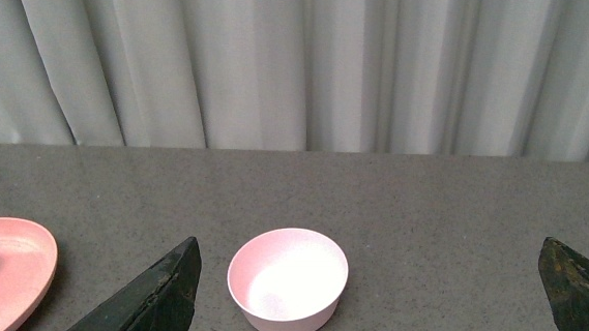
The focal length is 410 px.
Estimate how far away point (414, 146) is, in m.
0.73
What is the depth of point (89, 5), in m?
0.61
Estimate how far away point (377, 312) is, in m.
0.43
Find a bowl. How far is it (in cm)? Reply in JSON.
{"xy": [288, 274], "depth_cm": 46.9}
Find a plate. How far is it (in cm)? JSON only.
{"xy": [25, 245], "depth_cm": 49.6}
